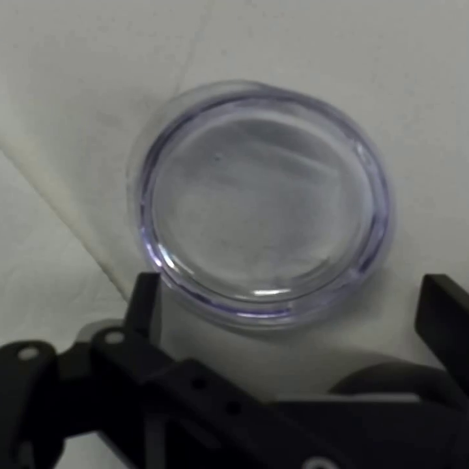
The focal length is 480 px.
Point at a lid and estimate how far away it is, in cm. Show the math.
Pixel: (263, 201)
Edge pixels: (142, 167), (385, 253)
Size in the image = √((385 - 142)² + (253 - 167)²) = 258 px
Actual size ≈ 8.7 cm
Distance = focal length × actual size / size in the image = 480 × 8.7 / 258 = 16.2 cm
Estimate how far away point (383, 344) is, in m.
0.179
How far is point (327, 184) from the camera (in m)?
0.156
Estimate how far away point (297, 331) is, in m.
0.178
